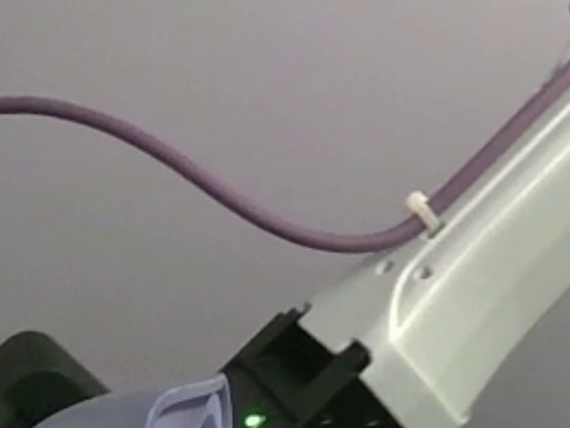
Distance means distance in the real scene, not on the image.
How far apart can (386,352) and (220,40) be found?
589 millimetres

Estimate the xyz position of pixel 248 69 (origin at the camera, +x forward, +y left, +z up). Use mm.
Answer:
(854, 31, 129)

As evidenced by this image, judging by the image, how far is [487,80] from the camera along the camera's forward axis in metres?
0.784

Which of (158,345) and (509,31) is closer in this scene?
(509,31)

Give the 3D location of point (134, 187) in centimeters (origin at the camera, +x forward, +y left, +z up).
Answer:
(90.3, 14.0, 2.5)

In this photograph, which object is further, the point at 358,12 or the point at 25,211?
the point at 25,211

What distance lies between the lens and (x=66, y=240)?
0.932 meters

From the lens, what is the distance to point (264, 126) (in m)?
0.854

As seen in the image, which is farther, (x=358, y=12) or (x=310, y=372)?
(x=358, y=12)

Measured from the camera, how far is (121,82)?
35.32 inches

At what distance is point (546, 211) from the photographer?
0.337 metres

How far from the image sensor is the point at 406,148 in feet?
2.665

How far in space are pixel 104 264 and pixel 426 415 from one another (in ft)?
2.093

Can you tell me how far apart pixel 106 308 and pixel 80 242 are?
68 millimetres

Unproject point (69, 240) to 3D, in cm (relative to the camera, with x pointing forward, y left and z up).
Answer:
(93.1, 20.7, -2.5)

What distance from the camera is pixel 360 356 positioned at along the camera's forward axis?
0.314 m

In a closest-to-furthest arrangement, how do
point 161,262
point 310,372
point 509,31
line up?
point 310,372, point 509,31, point 161,262

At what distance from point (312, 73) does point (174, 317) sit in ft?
0.857

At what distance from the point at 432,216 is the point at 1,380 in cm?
15.8

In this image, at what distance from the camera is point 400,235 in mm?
351

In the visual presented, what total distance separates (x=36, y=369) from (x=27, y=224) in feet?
2.241

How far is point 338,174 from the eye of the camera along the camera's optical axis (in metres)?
0.835

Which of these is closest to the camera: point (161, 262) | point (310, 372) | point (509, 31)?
point (310, 372)
